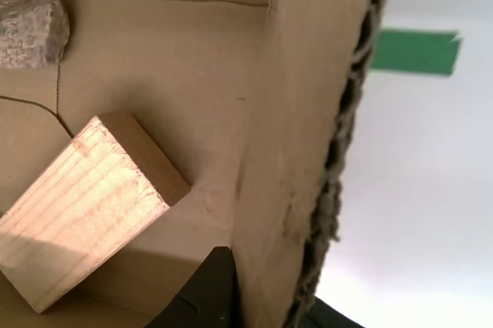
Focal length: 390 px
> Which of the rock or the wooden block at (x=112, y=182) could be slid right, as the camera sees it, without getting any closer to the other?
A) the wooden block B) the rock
A
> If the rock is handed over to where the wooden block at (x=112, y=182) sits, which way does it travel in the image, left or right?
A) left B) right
B
